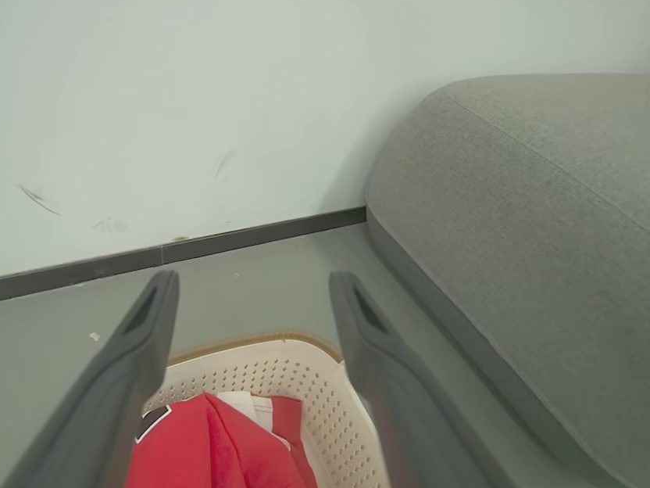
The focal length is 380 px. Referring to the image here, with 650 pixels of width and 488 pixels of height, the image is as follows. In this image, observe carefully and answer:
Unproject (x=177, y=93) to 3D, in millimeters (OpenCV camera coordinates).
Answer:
(-175, -181, 431)

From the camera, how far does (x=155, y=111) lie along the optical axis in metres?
0.433

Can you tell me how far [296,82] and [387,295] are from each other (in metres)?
0.386

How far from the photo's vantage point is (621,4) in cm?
72.0

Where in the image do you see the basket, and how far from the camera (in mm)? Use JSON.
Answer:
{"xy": [341, 443], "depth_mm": 426}

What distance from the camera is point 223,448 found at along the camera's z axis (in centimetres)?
33.7

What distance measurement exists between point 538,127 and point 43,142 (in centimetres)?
57.2

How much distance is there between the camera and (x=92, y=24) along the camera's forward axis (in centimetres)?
33.5

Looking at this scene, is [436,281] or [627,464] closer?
[627,464]

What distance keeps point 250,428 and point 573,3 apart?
2.606 feet

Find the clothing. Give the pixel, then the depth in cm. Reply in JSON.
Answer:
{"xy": [216, 465], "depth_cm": 33.1}

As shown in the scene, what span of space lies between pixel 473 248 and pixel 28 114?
21.52 inches

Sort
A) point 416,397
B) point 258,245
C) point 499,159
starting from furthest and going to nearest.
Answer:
point 258,245 → point 499,159 → point 416,397

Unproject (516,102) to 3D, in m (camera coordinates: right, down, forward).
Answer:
(0.237, -0.177, 0.509)

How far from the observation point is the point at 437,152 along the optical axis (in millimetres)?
538

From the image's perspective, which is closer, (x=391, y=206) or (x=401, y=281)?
(x=391, y=206)

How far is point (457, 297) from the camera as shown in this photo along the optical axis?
1.851 ft

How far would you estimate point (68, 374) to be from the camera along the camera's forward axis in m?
0.452

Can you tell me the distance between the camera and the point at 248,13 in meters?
0.410
